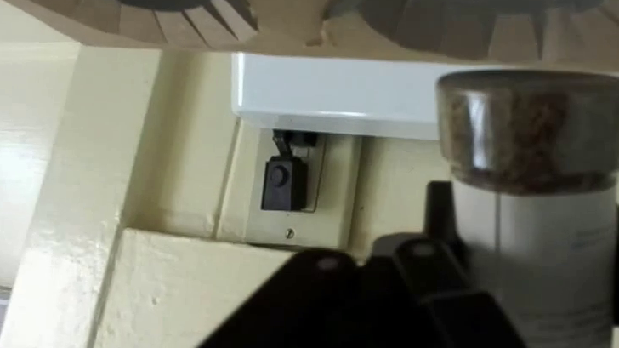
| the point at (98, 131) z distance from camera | 499 mm |
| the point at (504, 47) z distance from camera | 176 mm |
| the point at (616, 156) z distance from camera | 125 mm |
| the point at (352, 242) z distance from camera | 399 mm |
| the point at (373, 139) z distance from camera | 405 mm |
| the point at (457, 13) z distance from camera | 173 mm |
